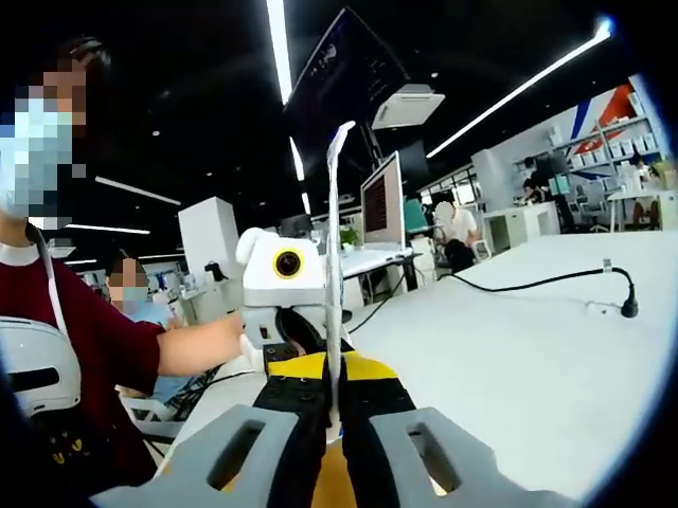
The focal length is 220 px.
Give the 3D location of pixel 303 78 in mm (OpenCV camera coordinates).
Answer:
(-119, -657, 636)

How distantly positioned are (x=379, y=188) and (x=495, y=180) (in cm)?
541.1

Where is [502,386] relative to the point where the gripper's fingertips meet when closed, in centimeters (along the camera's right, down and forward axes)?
(15.9, 7.9, 2.2)

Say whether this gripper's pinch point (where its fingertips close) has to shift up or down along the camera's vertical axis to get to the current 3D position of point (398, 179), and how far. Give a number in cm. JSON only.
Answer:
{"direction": "up", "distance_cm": 24.0}

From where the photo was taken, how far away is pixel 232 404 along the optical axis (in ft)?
0.783

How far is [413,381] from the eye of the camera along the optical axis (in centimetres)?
22.3

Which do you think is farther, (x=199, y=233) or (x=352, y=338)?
(x=199, y=233)

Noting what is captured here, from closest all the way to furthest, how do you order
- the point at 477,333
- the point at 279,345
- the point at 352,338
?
the point at 279,345
the point at 477,333
the point at 352,338

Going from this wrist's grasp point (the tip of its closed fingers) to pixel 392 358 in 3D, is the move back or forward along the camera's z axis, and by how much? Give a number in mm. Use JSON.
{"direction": "forward", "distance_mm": 165}

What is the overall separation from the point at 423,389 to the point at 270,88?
3.033 metres

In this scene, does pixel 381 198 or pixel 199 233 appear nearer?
pixel 381 198

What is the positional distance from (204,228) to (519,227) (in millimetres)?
5577

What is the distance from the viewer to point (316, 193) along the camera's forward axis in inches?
202.45

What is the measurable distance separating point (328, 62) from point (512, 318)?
79.6cm

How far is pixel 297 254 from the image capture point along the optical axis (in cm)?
18.8

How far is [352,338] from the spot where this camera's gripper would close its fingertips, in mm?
290

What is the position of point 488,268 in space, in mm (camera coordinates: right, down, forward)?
(454, 39, 548)

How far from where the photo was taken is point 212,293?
299.1 cm

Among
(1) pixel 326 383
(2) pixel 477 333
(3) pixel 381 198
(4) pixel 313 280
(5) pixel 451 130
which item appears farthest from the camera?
(5) pixel 451 130

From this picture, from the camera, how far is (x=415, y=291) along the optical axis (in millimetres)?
575

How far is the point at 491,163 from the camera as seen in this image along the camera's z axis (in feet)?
13.731

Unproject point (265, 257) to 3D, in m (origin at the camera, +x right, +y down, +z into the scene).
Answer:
(-0.058, 0.002, 0.179)

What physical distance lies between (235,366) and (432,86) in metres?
3.924

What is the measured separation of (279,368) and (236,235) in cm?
504.3

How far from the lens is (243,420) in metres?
0.050

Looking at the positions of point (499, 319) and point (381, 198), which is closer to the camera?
point (499, 319)

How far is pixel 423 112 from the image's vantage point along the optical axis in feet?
9.657
